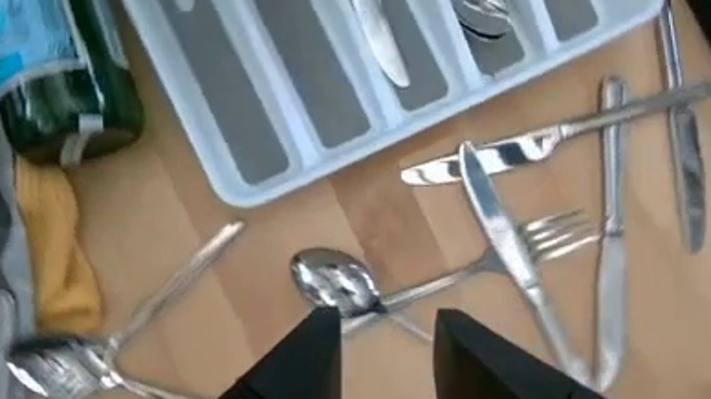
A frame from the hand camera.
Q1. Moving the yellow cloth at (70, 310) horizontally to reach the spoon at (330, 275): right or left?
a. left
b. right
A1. b

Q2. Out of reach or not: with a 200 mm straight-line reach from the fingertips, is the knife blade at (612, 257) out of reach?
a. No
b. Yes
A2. b

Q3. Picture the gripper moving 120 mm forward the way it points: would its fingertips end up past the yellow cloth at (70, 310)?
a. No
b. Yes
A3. a

